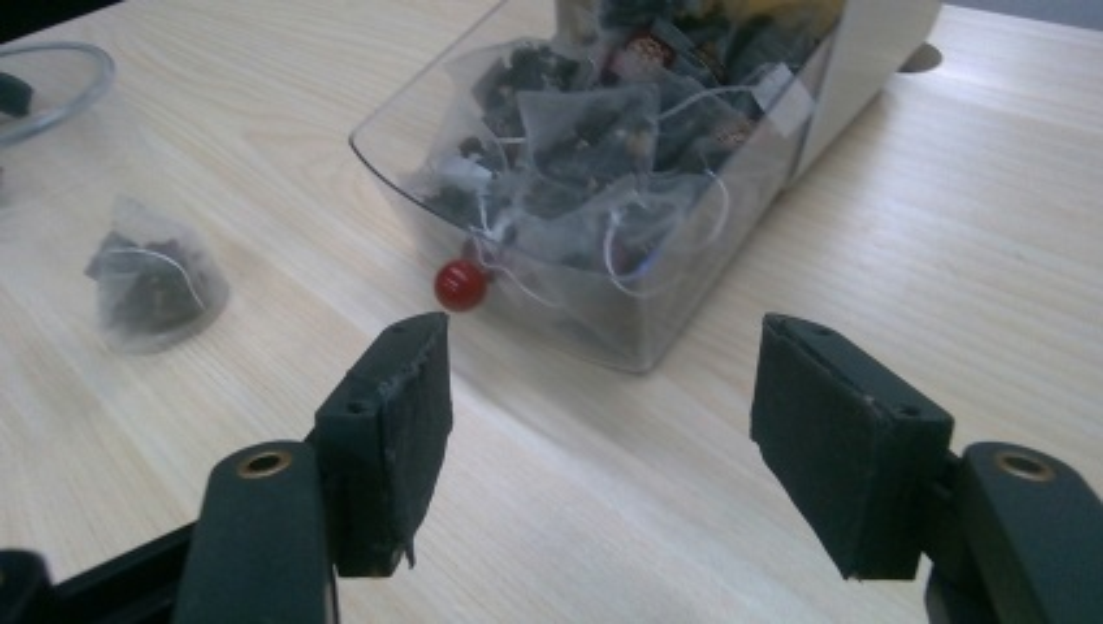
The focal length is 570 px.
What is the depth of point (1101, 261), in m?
0.219
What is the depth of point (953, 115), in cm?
28.7
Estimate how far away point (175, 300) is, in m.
0.212
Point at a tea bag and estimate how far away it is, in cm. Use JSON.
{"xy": [152, 287], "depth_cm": 20.4}
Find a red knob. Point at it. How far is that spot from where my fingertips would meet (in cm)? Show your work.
Where the fingertips would meet: pixel (595, 344), depth: about 11.2 cm
Red knob: pixel (459, 284), depth: about 18.2 cm
Ahead = object depth - fingertip depth = 18.2 - 11.2 = 7.0 cm
Right of the fingertips: about -3.8 cm
Down from the fingertips: about -1.5 cm
Straight-line distance = sqrt(ahead^2 + right^2 + down^2) = sqrt(7.0^2 + (-3.8)^2 + (-1.5)^2) = 8.1 cm
